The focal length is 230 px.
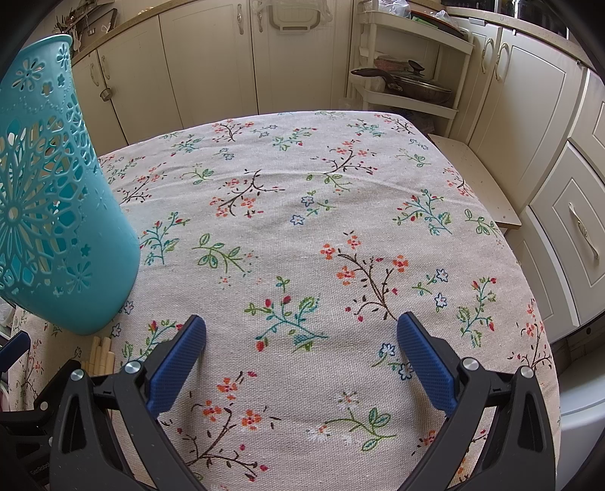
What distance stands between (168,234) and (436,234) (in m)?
0.192

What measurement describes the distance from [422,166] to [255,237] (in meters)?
0.165

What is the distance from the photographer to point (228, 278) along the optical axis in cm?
13.0

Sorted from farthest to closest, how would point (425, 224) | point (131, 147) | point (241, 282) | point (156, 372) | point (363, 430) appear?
point (131, 147), point (425, 224), point (241, 282), point (363, 430), point (156, 372)

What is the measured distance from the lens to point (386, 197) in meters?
0.166

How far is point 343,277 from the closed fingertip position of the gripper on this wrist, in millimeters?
32

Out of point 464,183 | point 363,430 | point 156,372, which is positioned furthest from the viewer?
point 464,183

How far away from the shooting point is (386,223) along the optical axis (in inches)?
5.96

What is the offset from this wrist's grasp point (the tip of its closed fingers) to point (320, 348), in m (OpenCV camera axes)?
(0.008, 0.010, -0.022)

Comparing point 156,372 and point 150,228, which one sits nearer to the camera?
point 156,372

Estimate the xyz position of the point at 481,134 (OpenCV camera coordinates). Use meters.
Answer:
(0.565, -0.381, 0.494)

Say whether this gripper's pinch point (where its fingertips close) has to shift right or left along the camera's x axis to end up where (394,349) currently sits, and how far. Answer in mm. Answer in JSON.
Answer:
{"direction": "right", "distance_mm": 46}

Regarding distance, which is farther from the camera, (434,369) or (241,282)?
(241,282)

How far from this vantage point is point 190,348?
0.295ft

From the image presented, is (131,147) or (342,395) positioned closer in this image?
(342,395)

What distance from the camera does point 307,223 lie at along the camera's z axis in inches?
5.98

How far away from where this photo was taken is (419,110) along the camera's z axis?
591mm

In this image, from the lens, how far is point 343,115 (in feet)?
0.802

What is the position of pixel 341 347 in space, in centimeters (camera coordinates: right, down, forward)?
(1.9, 4.6, 10.8)

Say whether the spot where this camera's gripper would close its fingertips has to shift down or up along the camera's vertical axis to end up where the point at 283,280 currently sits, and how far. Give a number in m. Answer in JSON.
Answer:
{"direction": "up", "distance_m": 0.022}

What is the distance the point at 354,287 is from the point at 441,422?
0.092 m

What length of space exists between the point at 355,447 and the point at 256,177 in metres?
0.192

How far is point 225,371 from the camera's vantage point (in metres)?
0.101

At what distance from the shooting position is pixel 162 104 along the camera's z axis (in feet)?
2.423

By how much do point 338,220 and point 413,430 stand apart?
0.442 feet

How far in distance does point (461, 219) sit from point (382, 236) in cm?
7.6

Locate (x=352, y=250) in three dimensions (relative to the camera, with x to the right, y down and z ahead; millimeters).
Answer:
(30, -3, 139)
